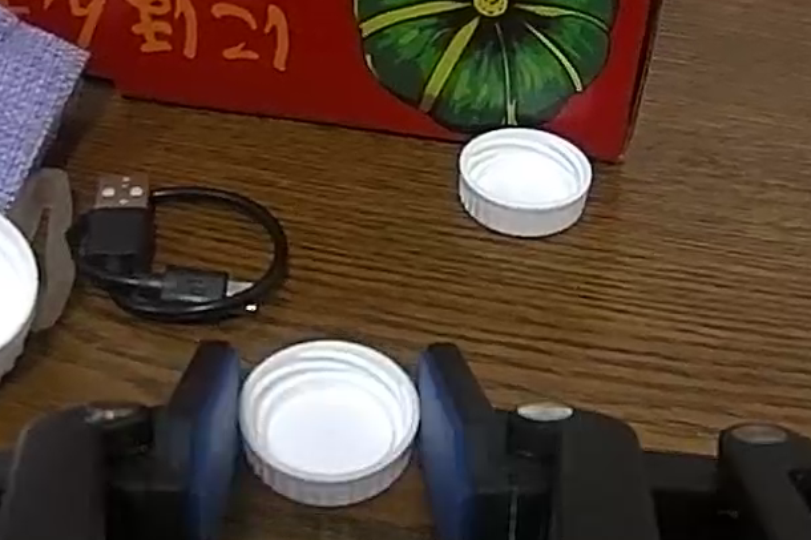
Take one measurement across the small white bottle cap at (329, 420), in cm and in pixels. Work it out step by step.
True span ≈ 2.5 cm
Endpoints: (329, 339), (329, 508)
Span in pixels = 508 - 339 = 169 px
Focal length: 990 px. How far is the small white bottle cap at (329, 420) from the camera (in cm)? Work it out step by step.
Distance from the camera = focal length × true span / span in pixels = 990 × 2.5 / 169 = 14.6 cm
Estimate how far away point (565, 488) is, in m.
0.082
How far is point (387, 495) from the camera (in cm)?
15.1
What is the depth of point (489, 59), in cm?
22.5
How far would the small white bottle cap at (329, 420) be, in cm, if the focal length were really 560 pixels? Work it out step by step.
Distance from the camera = focal length × true span / span in pixels = 560 × 2.5 / 169 = 8.3 cm
